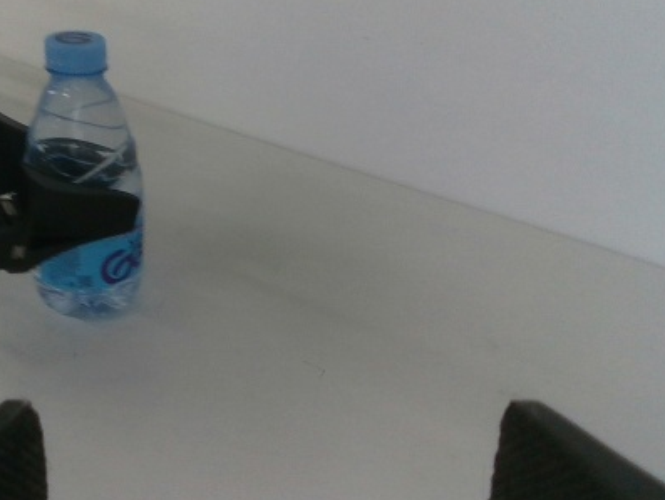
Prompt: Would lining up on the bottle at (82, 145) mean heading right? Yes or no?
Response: no

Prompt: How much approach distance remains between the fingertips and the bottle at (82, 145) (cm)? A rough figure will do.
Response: It's 29 centimetres.

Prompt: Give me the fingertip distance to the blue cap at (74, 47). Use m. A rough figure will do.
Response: The fingertips are 0.31 metres from the blue cap at (74, 47).

